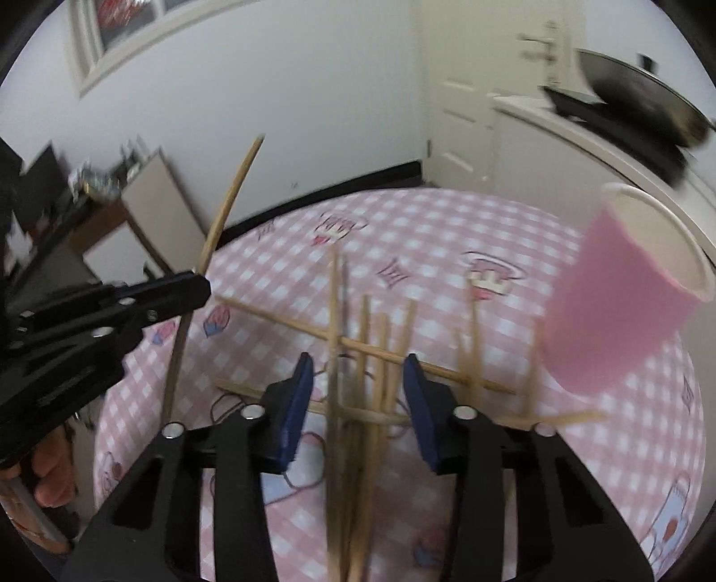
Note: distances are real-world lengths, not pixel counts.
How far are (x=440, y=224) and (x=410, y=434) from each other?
18.8 cm

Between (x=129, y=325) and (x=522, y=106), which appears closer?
(x=129, y=325)

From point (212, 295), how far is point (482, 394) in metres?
0.236

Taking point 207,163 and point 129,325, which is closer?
point 129,325

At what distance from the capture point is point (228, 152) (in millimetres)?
1158

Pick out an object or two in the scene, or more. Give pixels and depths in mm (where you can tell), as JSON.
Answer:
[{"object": "chopstick", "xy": [228, 202], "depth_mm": 136}, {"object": "pink checked tablecloth", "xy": [425, 233], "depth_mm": 244}, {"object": "cup", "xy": [627, 291]}]

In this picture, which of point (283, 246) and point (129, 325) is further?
point (283, 246)

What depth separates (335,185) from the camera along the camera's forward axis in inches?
60.26

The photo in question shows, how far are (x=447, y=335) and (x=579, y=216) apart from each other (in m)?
0.337

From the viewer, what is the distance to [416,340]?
177 millimetres

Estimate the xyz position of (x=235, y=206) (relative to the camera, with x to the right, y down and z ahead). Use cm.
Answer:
(-67.8, -47.7, 139.0)

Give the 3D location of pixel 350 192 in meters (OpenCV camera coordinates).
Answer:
(-0.039, -0.595, 1.587)

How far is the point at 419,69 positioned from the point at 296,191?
0.987m

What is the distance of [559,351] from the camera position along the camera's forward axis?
0.131 meters

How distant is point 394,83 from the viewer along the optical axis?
1169mm

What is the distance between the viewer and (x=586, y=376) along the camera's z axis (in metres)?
0.113

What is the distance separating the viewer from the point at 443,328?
18.0 cm

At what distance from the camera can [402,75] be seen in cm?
114.0
